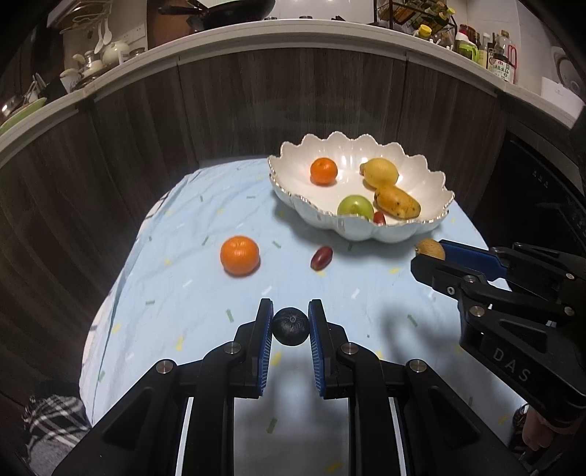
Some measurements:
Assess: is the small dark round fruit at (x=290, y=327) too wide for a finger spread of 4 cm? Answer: no
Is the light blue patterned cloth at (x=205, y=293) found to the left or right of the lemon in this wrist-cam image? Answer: left
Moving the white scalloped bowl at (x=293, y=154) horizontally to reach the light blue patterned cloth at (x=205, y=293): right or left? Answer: left
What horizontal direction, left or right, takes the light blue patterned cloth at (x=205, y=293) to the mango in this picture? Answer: right
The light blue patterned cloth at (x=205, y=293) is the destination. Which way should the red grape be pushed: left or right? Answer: left
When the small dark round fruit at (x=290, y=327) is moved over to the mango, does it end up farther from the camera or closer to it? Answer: farther
